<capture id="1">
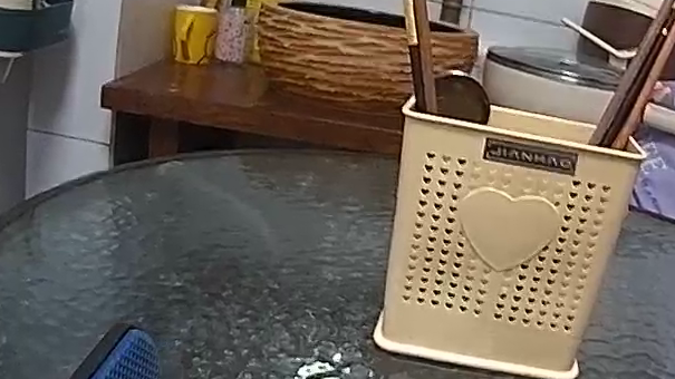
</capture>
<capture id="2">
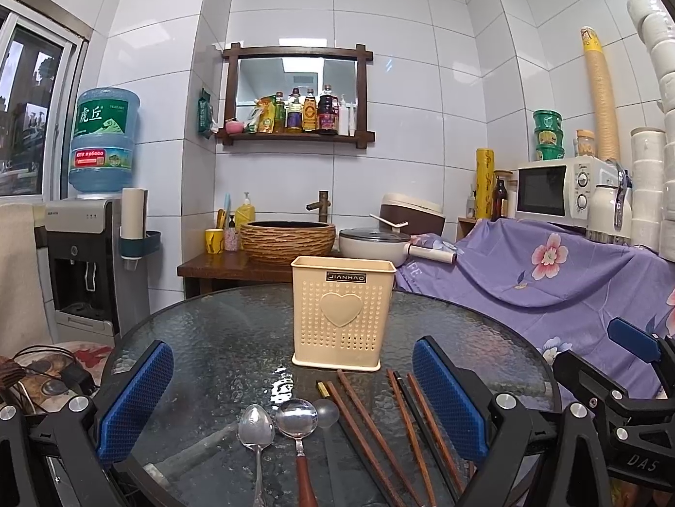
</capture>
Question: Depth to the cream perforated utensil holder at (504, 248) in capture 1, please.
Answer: 395 mm

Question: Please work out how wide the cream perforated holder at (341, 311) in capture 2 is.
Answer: 129 mm

